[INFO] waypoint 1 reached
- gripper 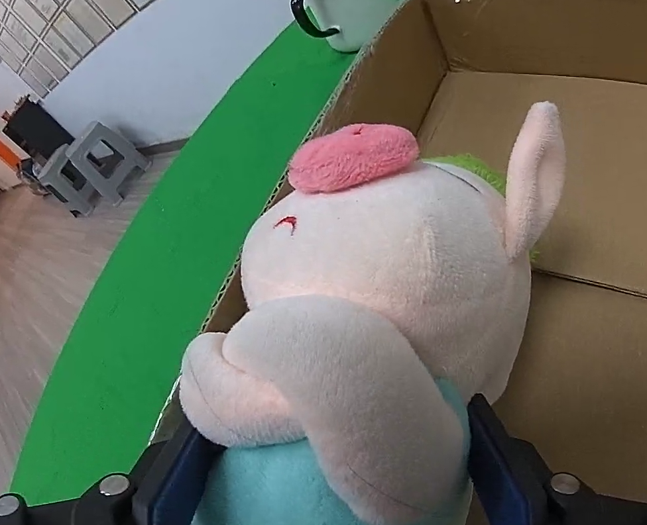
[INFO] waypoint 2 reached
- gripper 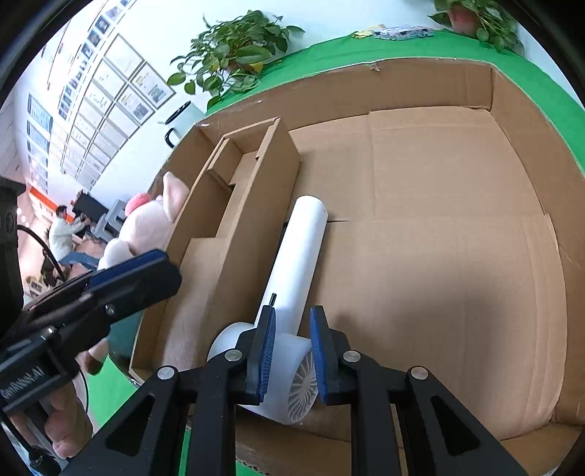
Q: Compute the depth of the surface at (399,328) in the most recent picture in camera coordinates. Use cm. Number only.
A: 13.0
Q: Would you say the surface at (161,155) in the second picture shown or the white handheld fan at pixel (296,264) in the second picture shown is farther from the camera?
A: surface at (161,155) in the second picture shown
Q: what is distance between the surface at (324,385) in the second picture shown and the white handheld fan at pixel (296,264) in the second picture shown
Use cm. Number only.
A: 9.5
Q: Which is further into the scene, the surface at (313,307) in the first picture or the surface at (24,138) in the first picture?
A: surface at (24,138) in the first picture
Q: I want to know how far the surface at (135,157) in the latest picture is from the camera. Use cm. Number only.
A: 150.3
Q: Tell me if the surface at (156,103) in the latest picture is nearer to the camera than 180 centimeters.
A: yes
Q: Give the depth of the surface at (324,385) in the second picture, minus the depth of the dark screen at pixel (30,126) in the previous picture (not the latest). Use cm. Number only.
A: -247.1
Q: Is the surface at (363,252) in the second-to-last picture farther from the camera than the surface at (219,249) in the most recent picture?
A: no
